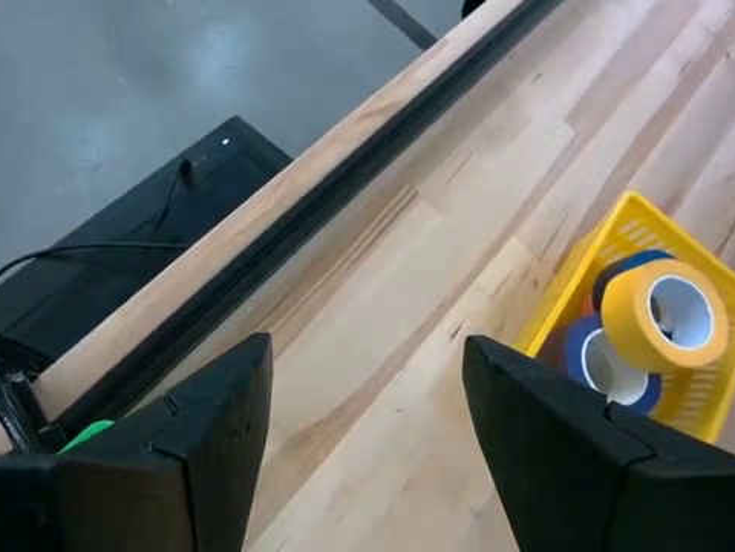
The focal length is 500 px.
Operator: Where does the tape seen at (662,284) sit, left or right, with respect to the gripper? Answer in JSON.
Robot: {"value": "right"}
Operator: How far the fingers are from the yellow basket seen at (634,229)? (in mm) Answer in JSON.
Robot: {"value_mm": 284}
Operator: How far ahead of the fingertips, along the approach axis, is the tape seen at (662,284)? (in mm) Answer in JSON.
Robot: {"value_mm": 158}
